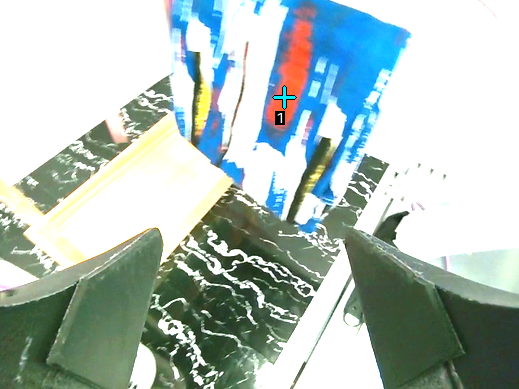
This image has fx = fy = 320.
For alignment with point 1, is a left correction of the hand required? Nope
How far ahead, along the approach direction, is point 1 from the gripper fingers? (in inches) 7.3
